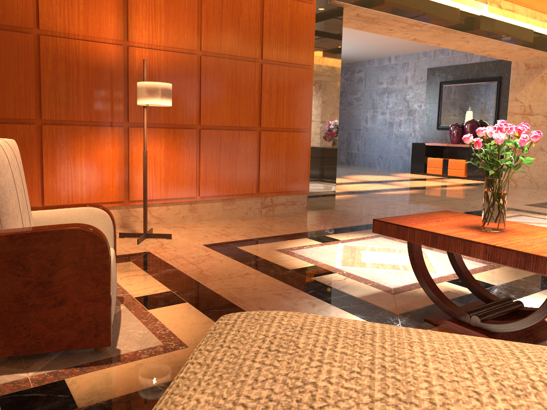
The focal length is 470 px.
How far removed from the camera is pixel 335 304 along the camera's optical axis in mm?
2883

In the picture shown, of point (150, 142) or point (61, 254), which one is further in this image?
point (150, 142)

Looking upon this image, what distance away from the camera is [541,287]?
333cm

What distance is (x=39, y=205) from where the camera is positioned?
14.5 feet

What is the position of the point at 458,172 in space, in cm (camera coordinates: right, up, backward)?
(467, 34, -1194)

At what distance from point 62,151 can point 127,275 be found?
175 cm

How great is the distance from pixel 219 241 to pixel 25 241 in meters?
2.52

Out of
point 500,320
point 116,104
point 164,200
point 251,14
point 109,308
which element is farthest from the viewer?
point 251,14

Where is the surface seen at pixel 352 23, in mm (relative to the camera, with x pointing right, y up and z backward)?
(1216, 2506, -7303)

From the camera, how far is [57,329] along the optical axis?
2070 mm

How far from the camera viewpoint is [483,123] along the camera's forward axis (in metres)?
12.1

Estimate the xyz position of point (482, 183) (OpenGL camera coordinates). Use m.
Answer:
(4.81, 0.06, -10.92)

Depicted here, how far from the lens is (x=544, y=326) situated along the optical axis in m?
2.58

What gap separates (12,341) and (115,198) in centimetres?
286

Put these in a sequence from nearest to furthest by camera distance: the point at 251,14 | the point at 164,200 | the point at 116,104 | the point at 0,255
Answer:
1. the point at 0,255
2. the point at 116,104
3. the point at 164,200
4. the point at 251,14

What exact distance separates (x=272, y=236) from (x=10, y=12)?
3.09 meters

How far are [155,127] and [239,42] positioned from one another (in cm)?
140

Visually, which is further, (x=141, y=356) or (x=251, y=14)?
(x=251, y=14)

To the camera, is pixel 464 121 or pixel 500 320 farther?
pixel 464 121

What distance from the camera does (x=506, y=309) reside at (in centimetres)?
259

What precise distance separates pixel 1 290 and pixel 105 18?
3311 millimetres

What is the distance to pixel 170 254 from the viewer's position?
3922 millimetres

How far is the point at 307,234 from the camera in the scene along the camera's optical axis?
15.9 ft
